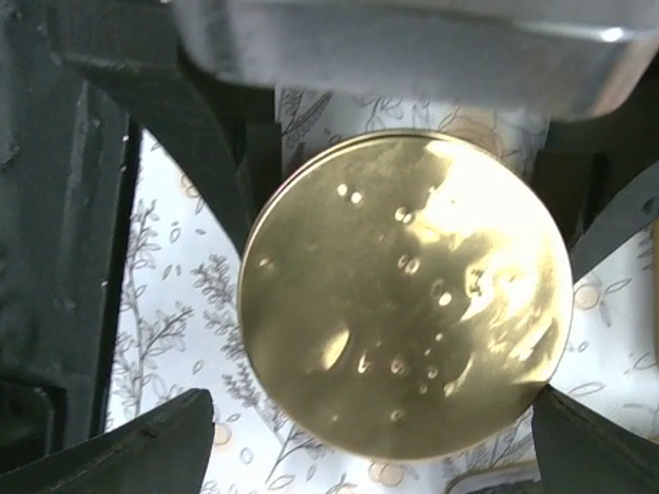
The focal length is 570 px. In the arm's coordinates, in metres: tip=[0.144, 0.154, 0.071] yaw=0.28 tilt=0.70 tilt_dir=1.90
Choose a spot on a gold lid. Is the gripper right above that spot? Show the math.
Gold lid: pixel (406, 284)
Going straight down, the gripper lands at: (370, 402)
Offset right in the picture ≈ 0.009 m
Offset up in the picture ≈ 0.033 m
Picture right, in the arm's axes = (cos(yaw), sin(yaw)) = (cos(0.28), sin(0.28)) = (0.961, 0.276)
Picture up, in the arm's axes = (-sin(yaw), cos(yaw)) = (-0.276, 0.961)
Move = offset right × picture right + offset up × picture up = 0.009 × (0.961, 0.276) + 0.033 × (-0.276, 0.961) = (0.000, 0.034) m
Target = tip + move = (0.144, 0.154) + (0.000, 0.034) = (0.144, 0.188) m
Distance to move = √(0.000² + 0.034²) = 0.034 m
Lined up (within 0.02 m)? 0.034 ≥ 0.02, so no
